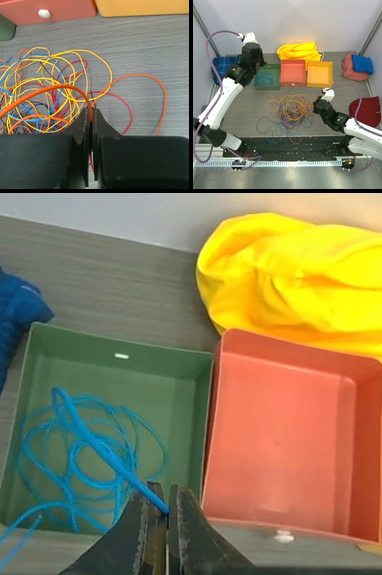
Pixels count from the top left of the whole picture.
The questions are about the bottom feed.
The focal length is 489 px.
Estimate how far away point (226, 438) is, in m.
0.531
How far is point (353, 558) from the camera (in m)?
0.530
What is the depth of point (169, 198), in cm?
53.2
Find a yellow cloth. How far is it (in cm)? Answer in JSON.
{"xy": [335, 276], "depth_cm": 48.4}
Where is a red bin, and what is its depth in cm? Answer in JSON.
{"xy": [292, 356], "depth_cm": 53.6}
